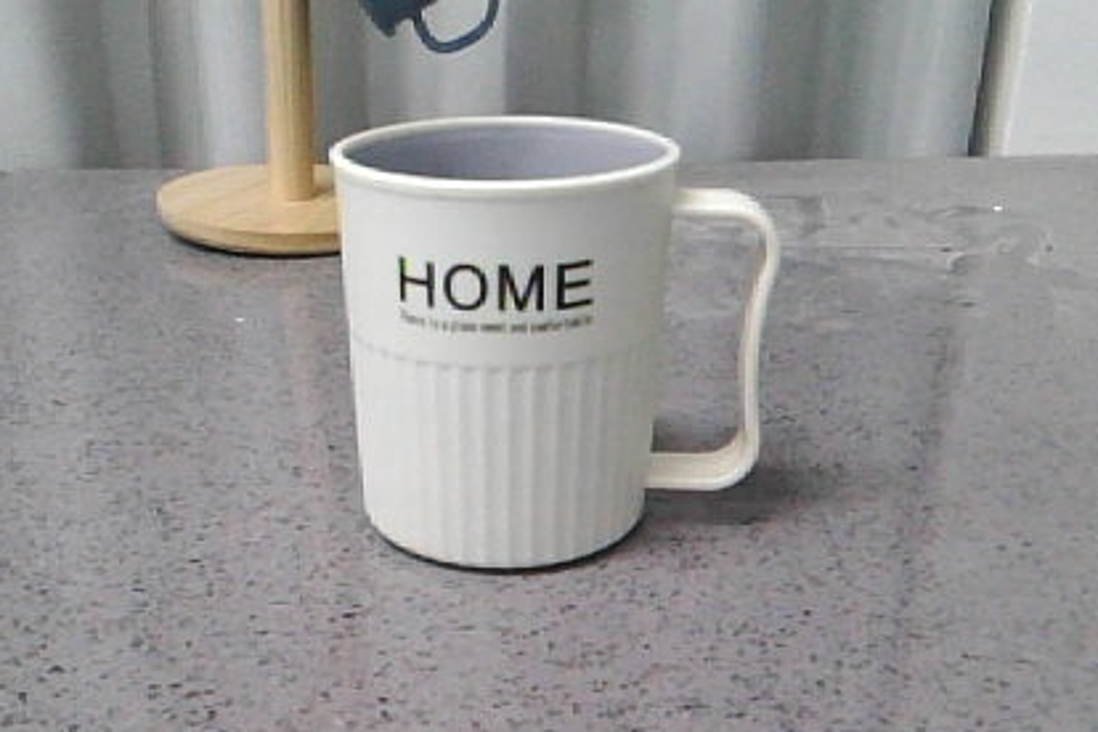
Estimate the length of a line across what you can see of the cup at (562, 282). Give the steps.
Physical size: about 11.6 cm
Endpoints: (547, 118), (587, 551)
Apparent size = sqrt((587 - 547)^2 + (551 - 118)^2) = 435 px
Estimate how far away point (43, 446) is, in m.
0.395
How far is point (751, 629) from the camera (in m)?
0.302
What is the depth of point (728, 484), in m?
0.340
